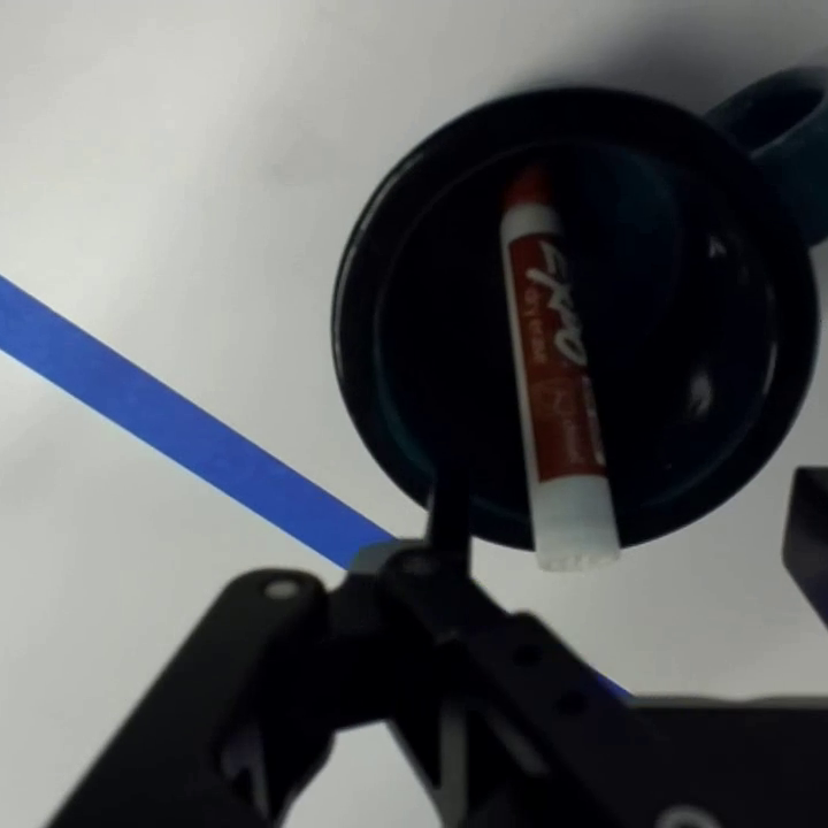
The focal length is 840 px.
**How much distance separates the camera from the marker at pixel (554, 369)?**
It's about 8 in away.

